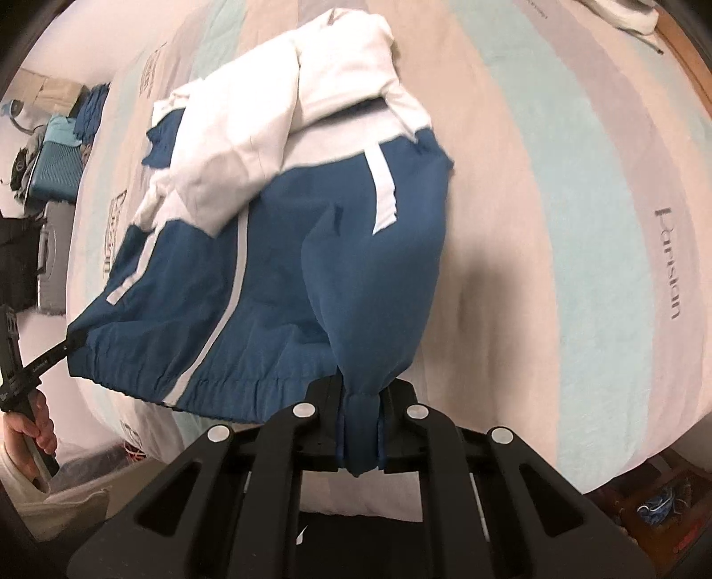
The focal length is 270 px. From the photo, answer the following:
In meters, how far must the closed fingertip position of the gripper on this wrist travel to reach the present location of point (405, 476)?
0.184

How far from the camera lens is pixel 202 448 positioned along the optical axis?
2.21 inches

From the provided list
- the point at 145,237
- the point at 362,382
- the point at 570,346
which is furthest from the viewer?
the point at 145,237

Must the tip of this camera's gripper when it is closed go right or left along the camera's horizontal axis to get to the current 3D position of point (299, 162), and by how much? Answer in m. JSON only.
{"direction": "left", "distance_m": 0.061}

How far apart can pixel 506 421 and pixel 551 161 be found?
9.96 inches

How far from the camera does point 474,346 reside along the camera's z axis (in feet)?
0.716

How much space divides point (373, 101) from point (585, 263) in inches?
10.36

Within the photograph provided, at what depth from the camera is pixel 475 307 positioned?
220 millimetres

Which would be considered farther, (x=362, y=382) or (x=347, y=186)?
(x=347, y=186)

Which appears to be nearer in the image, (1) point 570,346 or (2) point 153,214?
(1) point 570,346

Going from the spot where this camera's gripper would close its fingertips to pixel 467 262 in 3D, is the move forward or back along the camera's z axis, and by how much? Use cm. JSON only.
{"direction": "forward", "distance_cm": 9.5}

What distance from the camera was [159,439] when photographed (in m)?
0.303

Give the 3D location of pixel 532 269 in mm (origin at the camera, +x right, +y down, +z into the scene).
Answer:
(152, -16, 209)

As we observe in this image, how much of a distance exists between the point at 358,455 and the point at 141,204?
1.475 ft

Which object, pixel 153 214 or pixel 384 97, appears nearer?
pixel 384 97

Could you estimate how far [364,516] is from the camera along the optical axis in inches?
9.10

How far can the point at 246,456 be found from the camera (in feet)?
0.205

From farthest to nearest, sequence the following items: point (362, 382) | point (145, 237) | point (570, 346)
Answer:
point (145, 237), point (570, 346), point (362, 382)

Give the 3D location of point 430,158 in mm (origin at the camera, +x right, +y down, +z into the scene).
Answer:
(61, -111, 212)

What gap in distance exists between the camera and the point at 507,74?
0.202m

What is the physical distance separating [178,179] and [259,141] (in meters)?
0.099

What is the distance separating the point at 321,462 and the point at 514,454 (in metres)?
0.053

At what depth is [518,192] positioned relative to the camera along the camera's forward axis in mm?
214

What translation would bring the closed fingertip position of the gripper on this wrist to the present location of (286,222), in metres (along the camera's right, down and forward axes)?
(-0.070, -0.097, 0.118)

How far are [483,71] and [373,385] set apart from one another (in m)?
0.320

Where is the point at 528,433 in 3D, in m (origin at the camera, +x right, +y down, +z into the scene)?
(0.158, 0.136, 0.196)

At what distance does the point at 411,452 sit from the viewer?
2.56 inches
